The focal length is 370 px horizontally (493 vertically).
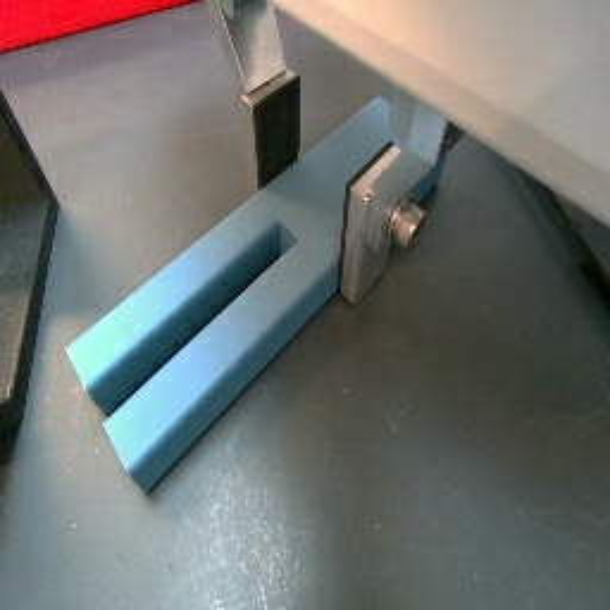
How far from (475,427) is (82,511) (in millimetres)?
119

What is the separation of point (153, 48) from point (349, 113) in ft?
0.416

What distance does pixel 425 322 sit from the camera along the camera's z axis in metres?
0.134

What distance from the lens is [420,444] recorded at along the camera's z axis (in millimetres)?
114

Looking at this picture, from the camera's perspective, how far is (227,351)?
119 millimetres

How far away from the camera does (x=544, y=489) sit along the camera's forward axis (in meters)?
0.107

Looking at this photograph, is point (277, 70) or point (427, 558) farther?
point (277, 70)

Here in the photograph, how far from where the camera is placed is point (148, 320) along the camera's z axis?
0.401 feet

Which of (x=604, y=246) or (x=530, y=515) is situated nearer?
(x=530, y=515)

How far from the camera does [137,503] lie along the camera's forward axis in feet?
0.350

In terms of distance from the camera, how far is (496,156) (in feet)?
0.579

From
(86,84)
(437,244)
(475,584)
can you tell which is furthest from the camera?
(86,84)

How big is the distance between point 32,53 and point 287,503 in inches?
9.91

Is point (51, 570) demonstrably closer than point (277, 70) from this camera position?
Yes

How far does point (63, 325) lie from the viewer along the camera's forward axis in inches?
5.31

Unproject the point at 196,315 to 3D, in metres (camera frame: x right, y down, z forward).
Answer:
(-0.036, 0.003, 0.132)

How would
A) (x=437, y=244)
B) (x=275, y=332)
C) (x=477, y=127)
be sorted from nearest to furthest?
1. (x=477, y=127)
2. (x=275, y=332)
3. (x=437, y=244)

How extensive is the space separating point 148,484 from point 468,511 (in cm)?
9.2

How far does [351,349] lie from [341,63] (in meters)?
0.145

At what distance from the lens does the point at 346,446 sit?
0.373 feet

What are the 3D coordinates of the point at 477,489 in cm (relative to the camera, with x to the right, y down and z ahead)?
(5.2, 4.1, 10.8)

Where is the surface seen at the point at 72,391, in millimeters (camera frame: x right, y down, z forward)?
(-75, 22, 123)

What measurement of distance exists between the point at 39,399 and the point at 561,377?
6.84 inches
